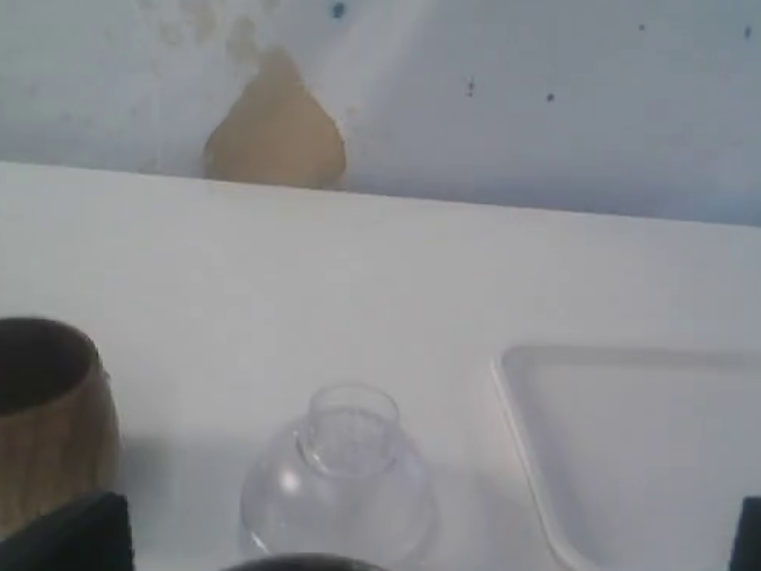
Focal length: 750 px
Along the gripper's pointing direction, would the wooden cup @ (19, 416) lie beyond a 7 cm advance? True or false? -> true
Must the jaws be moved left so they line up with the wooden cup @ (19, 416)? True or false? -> true
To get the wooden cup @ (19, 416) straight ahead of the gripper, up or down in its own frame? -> down
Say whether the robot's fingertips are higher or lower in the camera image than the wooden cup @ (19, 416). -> lower
